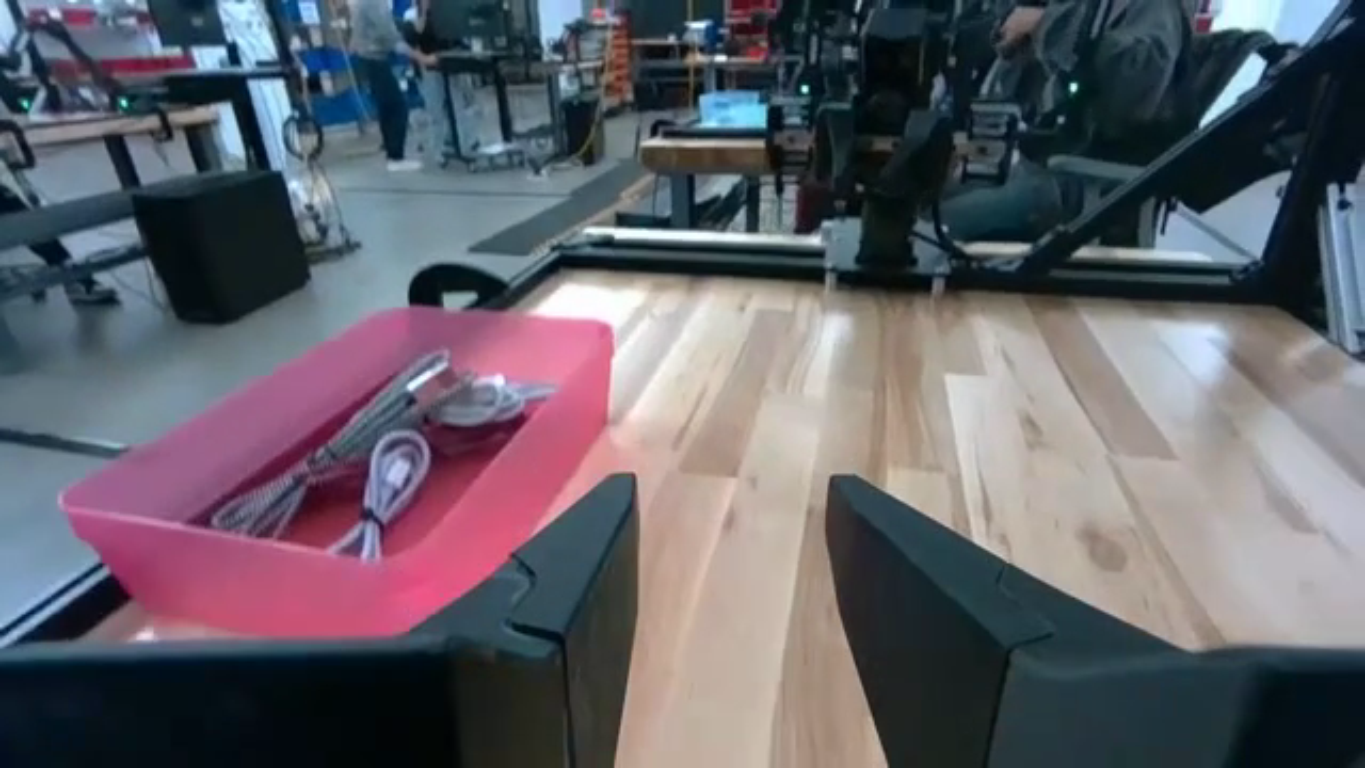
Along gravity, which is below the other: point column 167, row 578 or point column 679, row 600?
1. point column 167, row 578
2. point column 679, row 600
2
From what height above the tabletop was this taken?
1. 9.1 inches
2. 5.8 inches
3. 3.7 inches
1
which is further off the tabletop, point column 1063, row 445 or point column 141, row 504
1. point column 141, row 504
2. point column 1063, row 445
1
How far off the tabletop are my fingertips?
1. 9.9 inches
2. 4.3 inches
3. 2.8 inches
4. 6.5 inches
4
